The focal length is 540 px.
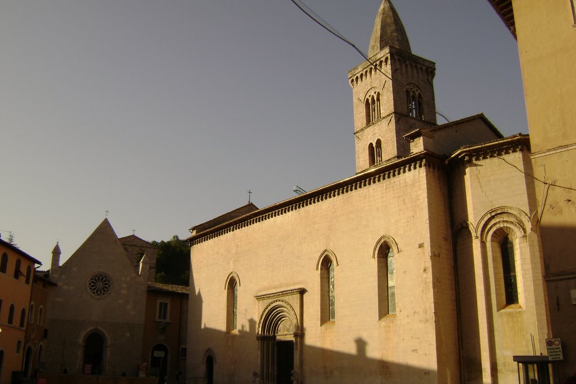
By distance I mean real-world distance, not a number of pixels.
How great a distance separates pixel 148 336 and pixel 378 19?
30.2 meters

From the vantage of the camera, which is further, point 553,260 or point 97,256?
point 97,256

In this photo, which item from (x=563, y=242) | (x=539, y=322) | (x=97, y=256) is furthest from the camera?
(x=97, y=256)

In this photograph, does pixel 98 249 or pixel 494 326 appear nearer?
pixel 494 326

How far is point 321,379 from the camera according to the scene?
21.5 m

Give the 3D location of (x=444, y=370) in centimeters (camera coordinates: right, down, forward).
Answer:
(500, 571, 1738)

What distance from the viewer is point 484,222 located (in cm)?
1825

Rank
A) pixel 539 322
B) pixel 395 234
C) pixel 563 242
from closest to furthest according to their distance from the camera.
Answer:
pixel 563 242 → pixel 539 322 → pixel 395 234

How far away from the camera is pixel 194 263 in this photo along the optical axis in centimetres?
3272

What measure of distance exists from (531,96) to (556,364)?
7067 millimetres

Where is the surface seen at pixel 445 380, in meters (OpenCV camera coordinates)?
(5.02, 6.00, 17.28)

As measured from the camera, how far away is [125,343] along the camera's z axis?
3306 centimetres

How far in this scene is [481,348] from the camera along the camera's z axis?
17.3 metres

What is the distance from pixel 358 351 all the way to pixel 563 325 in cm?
963

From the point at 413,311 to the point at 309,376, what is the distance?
607 centimetres

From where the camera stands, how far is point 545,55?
13164 millimetres

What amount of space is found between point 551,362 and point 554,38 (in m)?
8.53

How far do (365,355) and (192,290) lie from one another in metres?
15.1

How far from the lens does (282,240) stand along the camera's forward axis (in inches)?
995

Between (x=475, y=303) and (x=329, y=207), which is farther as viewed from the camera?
(x=329, y=207)

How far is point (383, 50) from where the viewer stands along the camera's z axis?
41156 millimetres

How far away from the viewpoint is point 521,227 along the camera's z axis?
57.0 feet

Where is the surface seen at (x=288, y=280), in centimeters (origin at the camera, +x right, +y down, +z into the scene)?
(4, 397, 2441)
